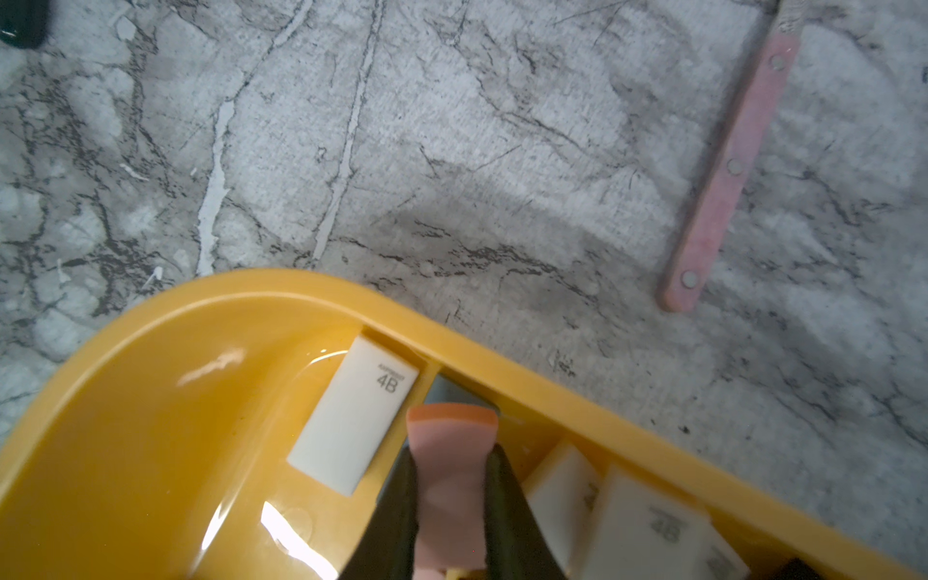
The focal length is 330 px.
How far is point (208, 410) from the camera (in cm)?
10.1
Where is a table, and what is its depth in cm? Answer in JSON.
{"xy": [451, 150], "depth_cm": 13.8}
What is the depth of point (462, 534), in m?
0.084
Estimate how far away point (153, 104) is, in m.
0.141
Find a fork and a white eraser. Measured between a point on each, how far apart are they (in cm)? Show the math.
Fork: at (723, 176), depth ~ 12.7 cm
White eraser: at (351, 417), depth ~ 10.8 cm
Offset in the image plane ~ 16.1 cm
Depth offset = 12.7 - 10.8 = 1.9 cm
Distance = sqrt(offset in the image plane**2 + depth offset**2) = sqrt(16.1**2 + 1.9**2) = 16.2 cm
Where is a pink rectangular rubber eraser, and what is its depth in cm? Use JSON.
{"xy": [451, 432], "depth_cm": 8.2}
